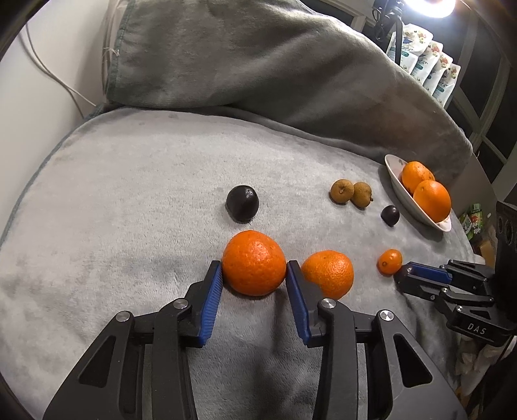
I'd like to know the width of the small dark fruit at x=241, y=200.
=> Best guess: 2.5cm.
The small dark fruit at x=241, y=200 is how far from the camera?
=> Depth: 14.7cm.
